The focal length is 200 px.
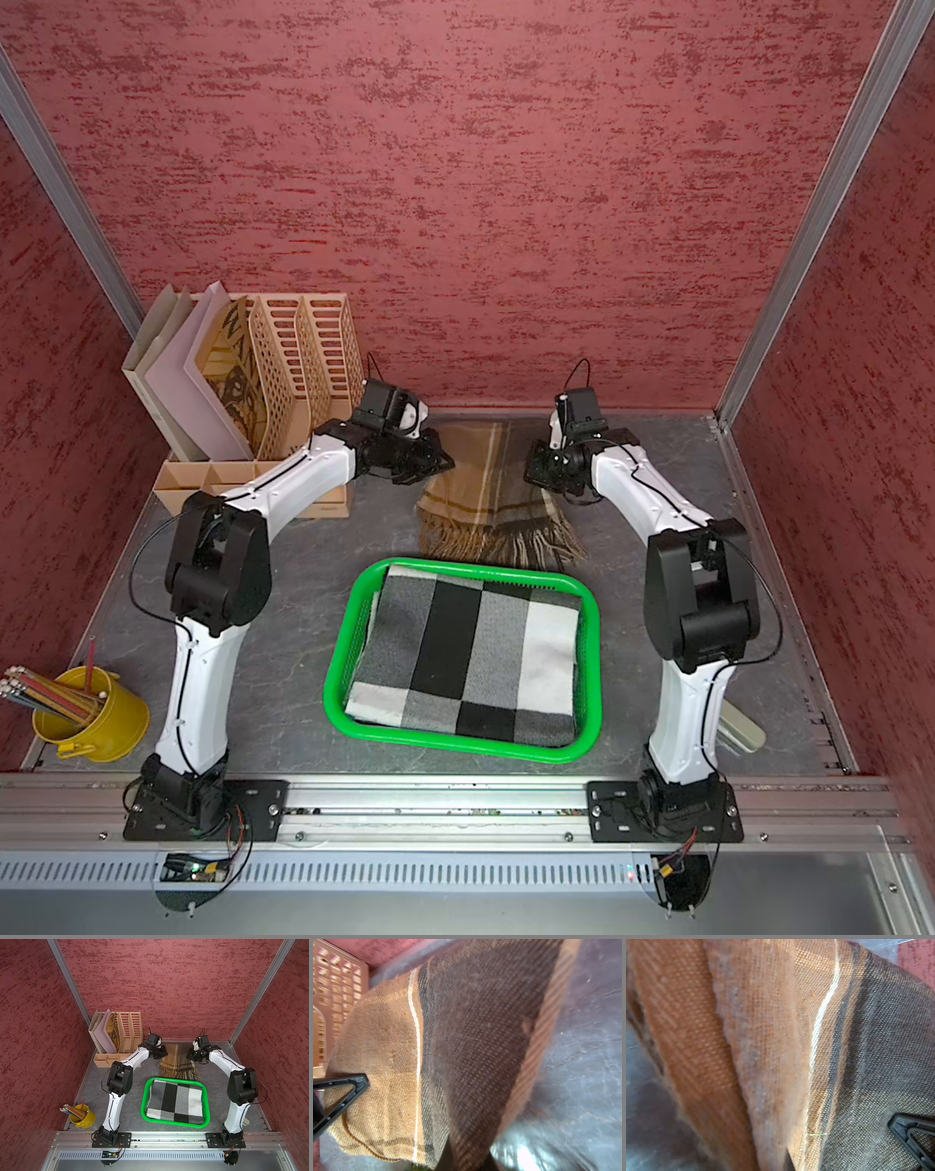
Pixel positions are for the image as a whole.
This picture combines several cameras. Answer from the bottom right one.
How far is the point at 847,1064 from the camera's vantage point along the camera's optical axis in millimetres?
168

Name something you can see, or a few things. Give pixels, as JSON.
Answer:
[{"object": "scarf", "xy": [775, 1027]}]

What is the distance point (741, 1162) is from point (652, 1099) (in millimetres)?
128

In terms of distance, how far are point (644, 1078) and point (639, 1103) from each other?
1.9 centimetres

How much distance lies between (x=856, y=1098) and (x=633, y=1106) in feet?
0.58

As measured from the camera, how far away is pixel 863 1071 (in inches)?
6.76

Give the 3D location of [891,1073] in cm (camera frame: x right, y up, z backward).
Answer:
(9.3, -1.3, -17.9)

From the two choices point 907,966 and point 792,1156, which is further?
point 907,966

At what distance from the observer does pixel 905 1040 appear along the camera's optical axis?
0.18 metres

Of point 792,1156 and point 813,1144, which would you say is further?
point 813,1144

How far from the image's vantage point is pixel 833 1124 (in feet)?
0.56

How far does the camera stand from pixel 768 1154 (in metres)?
0.07

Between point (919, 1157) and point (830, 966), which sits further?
point (919, 1157)

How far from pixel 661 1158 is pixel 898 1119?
20.6cm

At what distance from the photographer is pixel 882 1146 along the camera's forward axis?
195mm

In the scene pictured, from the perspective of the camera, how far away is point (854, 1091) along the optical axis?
0.561 ft

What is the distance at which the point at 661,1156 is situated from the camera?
0.546ft

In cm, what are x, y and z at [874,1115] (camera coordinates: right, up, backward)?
(7.7, -4.6, -18.0)
